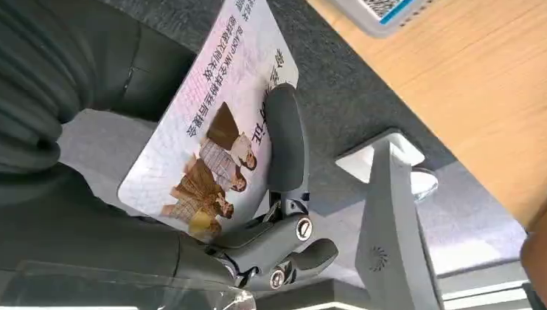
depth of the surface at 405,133 1.41 metres
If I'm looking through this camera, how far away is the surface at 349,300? 3.20 metres
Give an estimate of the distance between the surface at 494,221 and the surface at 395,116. 1.36 metres
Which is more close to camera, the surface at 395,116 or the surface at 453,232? the surface at 395,116
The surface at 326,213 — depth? 2.06 metres
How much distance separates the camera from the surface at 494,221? 2.07 metres
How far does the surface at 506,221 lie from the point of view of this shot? 2.05 metres
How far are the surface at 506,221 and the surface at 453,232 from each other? 0.34 metres
